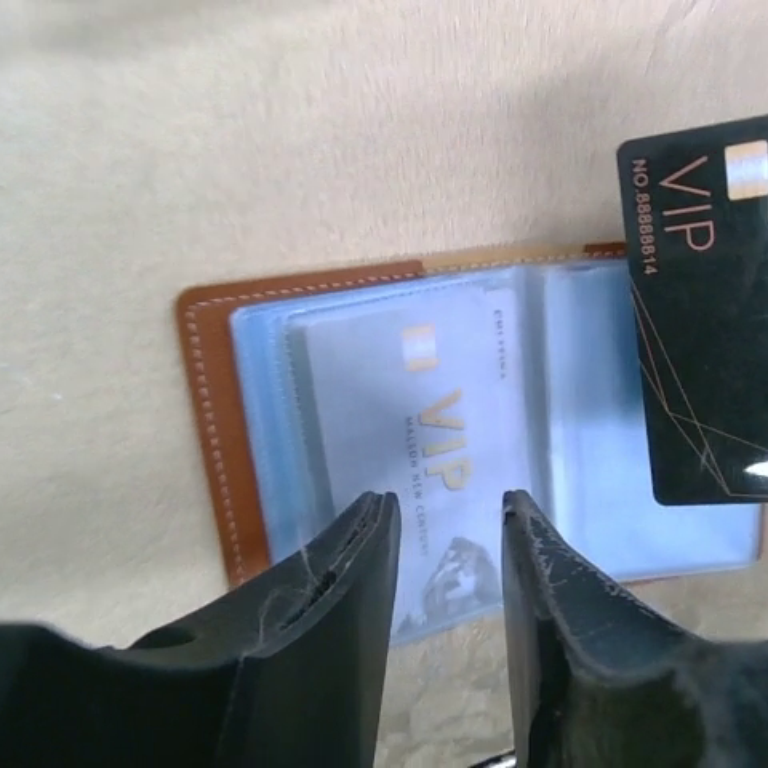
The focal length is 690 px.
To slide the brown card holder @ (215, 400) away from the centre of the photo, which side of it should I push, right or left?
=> right
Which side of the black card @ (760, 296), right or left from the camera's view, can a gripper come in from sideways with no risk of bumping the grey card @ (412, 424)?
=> right
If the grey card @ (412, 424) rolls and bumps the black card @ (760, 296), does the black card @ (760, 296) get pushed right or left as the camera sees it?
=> right
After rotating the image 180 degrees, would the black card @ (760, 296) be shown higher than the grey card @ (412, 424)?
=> no
